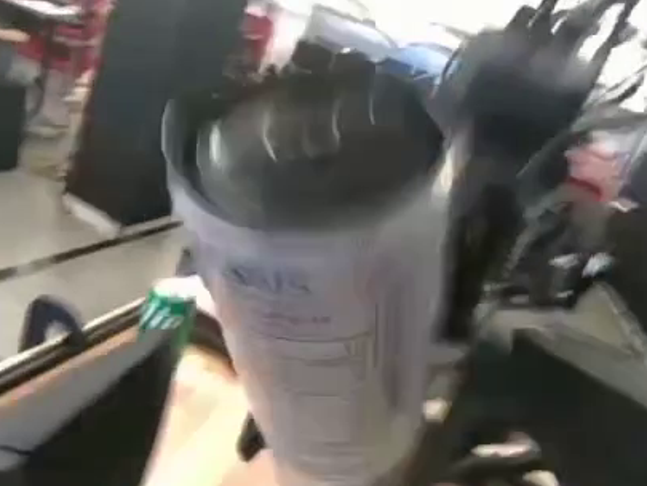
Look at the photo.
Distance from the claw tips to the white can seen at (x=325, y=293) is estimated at 1.4 cm.
